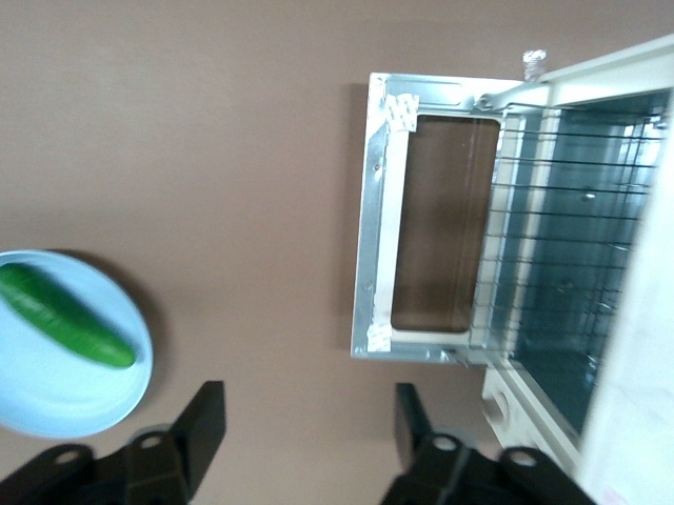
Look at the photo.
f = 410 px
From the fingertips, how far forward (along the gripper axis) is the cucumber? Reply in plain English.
Depth-wise, along the approach, the cucumber lies in front of the fingers by 262mm.
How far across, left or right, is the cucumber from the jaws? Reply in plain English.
Lining my fingers up with the cucumber takes a sideways move of 307mm to the left.
